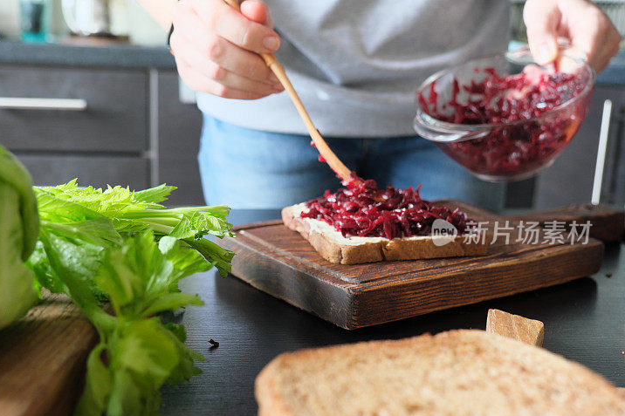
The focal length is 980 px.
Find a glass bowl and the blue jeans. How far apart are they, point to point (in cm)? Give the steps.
Glass bowl: at (511, 136), depth ≈ 77.1 cm
Blue jeans: at (308, 179), depth ≈ 93.5 cm
Gap in the image plane ≈ 15.6 cm
Depth gap = 93.5 - 77.1 = 16.4 cm
Total distance = sqrt(gap in the image plane^2 + depth gap^2) = sqrt(15.6^2 + 16.4^2) = 22.6 cm
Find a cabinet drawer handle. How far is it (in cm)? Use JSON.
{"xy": [30, 104], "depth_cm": 139.8}
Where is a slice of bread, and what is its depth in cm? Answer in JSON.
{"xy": [377, 245], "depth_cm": 70.5}
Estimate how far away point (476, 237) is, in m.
0.722
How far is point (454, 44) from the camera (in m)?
0.944
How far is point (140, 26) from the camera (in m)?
1.730
